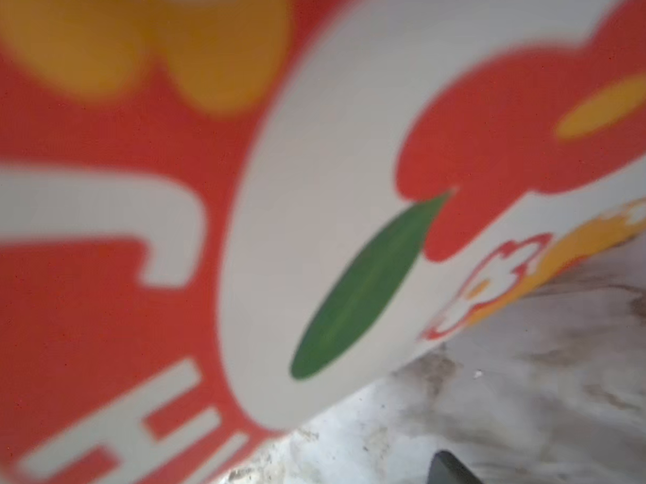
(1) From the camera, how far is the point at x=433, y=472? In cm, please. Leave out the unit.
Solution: 9.2
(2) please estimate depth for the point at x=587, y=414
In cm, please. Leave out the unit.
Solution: 13.2
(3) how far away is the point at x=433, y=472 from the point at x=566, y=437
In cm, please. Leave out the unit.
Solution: 6.8
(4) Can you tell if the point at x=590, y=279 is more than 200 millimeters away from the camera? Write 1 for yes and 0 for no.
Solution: 0
